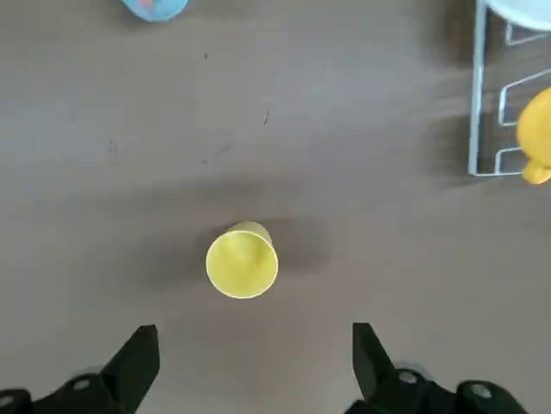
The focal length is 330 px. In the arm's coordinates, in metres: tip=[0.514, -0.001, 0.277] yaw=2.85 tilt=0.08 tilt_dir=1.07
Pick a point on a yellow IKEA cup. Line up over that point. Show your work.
Yellow IKEA cup: pixel (535, 121)
Going straight down, the gripper lands at: (274, 210)
Offset right in the image ≈ 0.216 m
Offset up in the image ≈ 0.099 m
Image right, in the arm's axes = (cos(yaw), sin(yaw)) = (cos(2.85), sin(2.85)) = (-0.958, 0.287)
Image up, in the arm's axes = (-sin(yaw), cos(yaw)) = (-0.287, -0.958)
Move = offset right × image right + offset up × image up = 0.216 × (-0.958, 0.287) + 0.099 × (-0.287, -0.958) = (-0.235, -0.033) m
Target = tip + move = (0.514, -0.001) + (-0.235, -0.033) = (0.279, -0.034) m
Distance to move = √((-0.235)² + (-0.033)²) = 0.237 m
Lined up before the move (within 0.02 m)? 0.237 ≥ 0.02, so no
